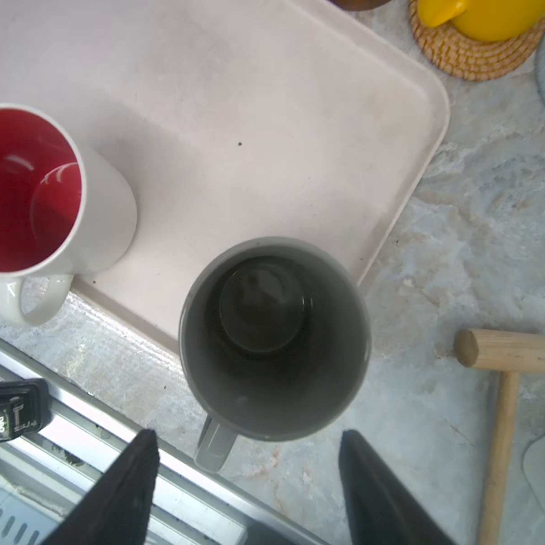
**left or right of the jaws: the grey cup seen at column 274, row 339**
right

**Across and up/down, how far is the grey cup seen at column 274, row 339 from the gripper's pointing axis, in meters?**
0.023 m right / 0.064 m down

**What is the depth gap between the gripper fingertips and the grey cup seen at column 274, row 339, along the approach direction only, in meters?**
about 0.128 m

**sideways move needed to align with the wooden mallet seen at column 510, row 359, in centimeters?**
19.0 cm right

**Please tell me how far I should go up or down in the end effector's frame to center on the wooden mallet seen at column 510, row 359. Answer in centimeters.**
6.3 cm down

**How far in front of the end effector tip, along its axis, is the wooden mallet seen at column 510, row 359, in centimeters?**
about 10.5 cm

